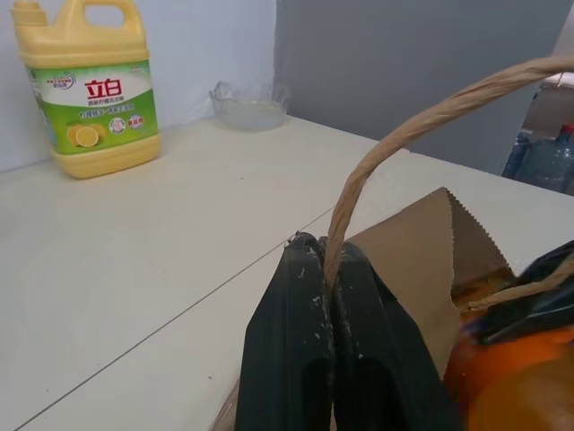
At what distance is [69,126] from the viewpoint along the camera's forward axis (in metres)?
0.445

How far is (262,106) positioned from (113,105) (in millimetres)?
281

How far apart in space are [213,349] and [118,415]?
0.072m

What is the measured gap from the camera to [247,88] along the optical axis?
0.798 m

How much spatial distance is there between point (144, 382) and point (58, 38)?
0.395 metres

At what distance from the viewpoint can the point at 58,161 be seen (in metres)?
0.475

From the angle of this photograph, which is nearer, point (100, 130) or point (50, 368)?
point (50, 368)

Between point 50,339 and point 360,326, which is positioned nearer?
point 360,326

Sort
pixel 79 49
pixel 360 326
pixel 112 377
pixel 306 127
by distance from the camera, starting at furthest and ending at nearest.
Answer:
1. pixel 306 127
2. pixel 79 49
3. pixel 112 377
4. pixel 360 326

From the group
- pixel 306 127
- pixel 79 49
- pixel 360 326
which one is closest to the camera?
pixel 360 326

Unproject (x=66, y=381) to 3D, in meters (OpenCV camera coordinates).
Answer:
(-0.150, 0.110, 0.238)

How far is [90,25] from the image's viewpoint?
0.429 metres

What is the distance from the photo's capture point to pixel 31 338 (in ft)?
0.866

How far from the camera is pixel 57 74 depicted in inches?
16.23

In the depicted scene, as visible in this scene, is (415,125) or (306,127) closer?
(415,125)

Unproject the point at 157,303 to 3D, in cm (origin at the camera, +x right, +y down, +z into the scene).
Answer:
(-11.1, 7.3, 30.2)

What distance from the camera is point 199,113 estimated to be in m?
0.735

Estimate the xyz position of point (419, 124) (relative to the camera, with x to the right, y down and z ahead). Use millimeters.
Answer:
(25, -18, 66)

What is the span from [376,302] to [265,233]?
1.102ft

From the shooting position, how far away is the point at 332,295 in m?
0.070

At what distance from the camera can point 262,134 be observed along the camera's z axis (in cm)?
68.7

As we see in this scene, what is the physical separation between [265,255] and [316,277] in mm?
299

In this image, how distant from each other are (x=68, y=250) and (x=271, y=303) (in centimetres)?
35.9
